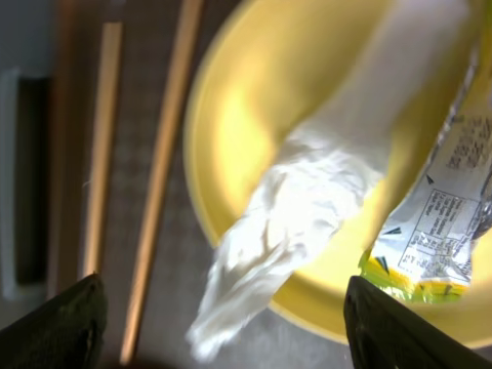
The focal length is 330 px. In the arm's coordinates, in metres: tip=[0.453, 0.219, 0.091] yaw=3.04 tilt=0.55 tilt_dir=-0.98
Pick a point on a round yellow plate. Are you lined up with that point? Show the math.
Round yellow plate: at (287, 45)
Spot straight below the gripper: (274, 253)
Gap right in the image ≈ 0.002 m
Gap up in the image ≈ 0.104 m
Image right, in the arm's axes = (cos(yaw), sin(yaw)) = (cos(3.04), sin(3.04)) = (-0.995, 0.101)
Image up, in the arm's axes = (-sin(yaw), cos(yaw)) = (-0.101, -0.995)
Move = gap right · image right + gap up · image up = 0.002 · (-0.995, 0.101) + 0.104 · (-0.101, -0.995) = (-0.012, -0.103) m
Target = tip + move = (0.453, 0.219) + (-0.012, -0.103) = (0.441, 0.116) m
Distance to move = √((-0.012)² + (-0.103)²) = 0.104 m
Lined up (within 0.02 m)? 0.104 ≥ 0.02, so no
